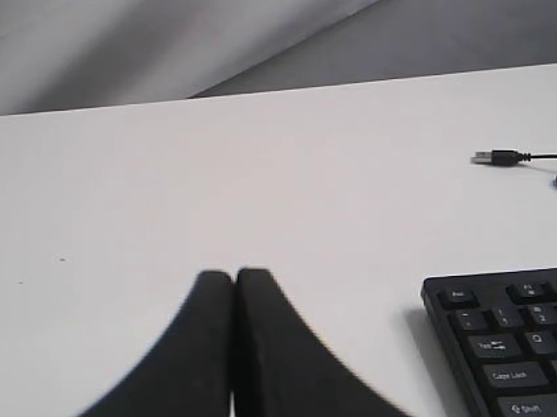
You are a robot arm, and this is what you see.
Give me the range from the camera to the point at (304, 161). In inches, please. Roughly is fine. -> 22
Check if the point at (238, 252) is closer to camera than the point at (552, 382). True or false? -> False
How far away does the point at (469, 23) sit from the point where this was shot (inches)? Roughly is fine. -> 36
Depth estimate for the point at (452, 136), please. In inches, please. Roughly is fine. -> 23
